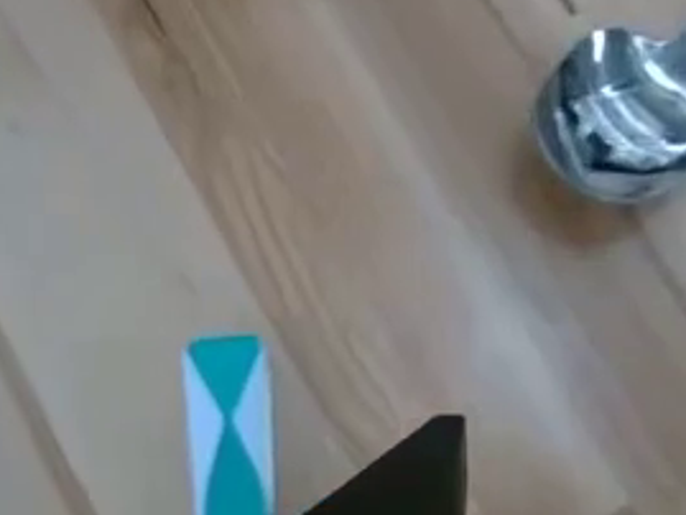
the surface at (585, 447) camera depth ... 158 millimeters
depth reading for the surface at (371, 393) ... 164 millimeters
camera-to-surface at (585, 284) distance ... 168 millimeters
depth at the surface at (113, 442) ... 164 millimeters
